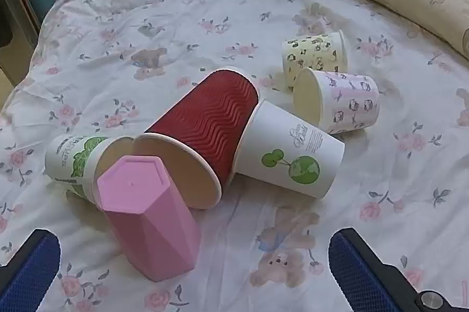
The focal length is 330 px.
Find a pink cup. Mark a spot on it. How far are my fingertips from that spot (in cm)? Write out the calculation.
Where the fingertips would meet: pixel (196, 229), depth ≈ 12.9 cm
Pink cup: pixel (155, 227), depth ≈ 20.6 cm
Ahead = object depth - fingertip depth = 20.6 - 12.9 = 7.7 cm
Right of the fingertips ≈ -2.6 cm
Down from the fingertips ≈ 2.1 cm
Straight-line distance = √(ahead² + right² + down²) = √(7.7² + (-2.6)² + 2.1²) = 8.4 cm
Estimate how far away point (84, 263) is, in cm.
27.0
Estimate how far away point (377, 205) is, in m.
0.253
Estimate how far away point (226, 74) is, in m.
0.320
